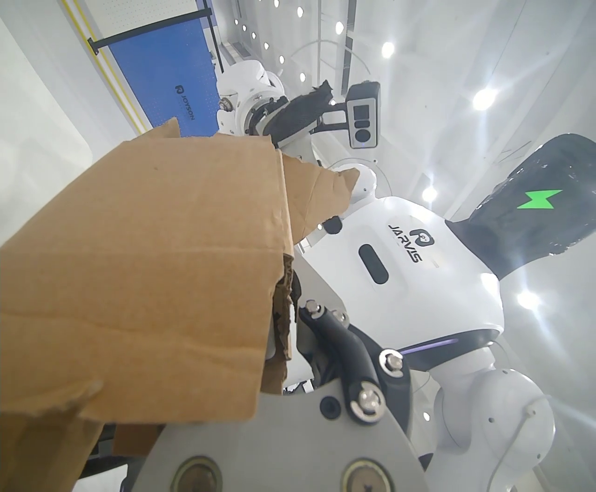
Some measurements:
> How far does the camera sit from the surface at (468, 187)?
about 3833 millimeters
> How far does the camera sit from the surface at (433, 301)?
about 286 millimeters
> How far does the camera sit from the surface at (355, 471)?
about 48 millimeters
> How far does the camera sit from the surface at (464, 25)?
about 2793 millimeters
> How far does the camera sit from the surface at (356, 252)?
about 362 millimeters
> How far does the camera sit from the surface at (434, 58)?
about 3368 millimeters
